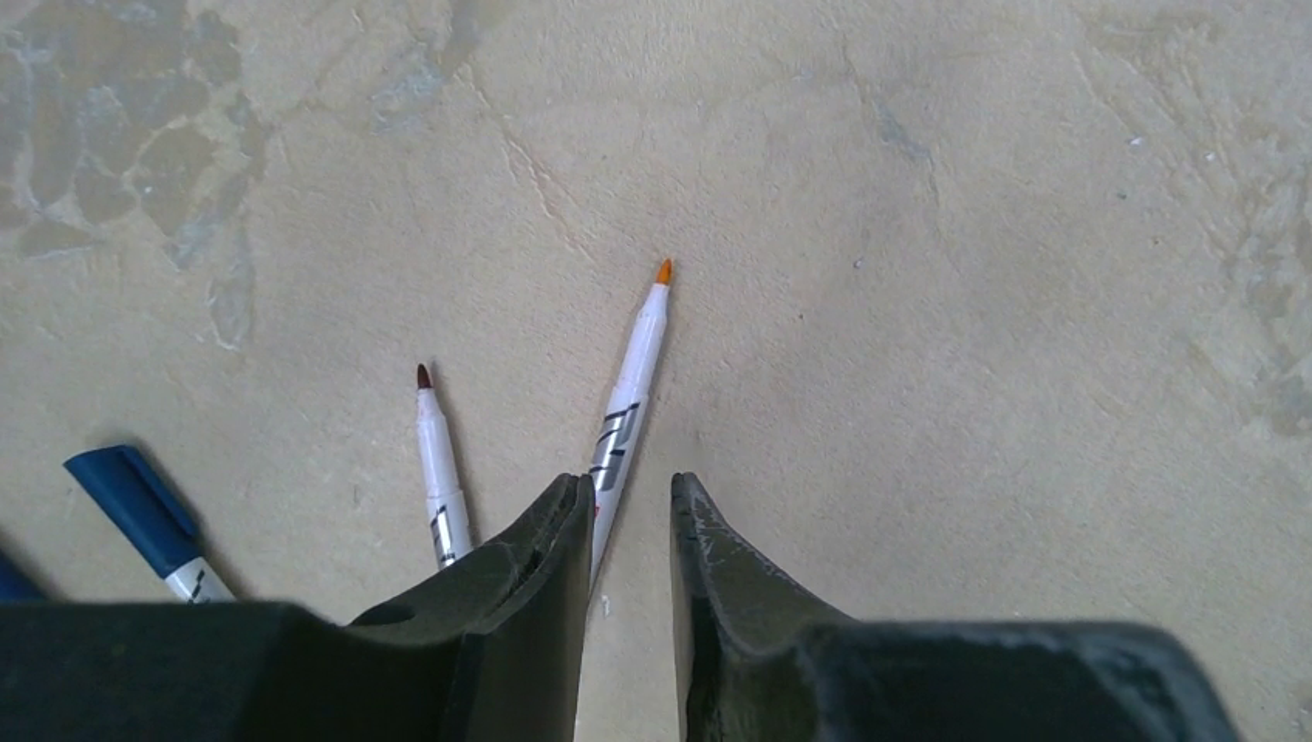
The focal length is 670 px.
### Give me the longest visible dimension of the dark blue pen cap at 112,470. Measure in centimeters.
Around 3.9cm.

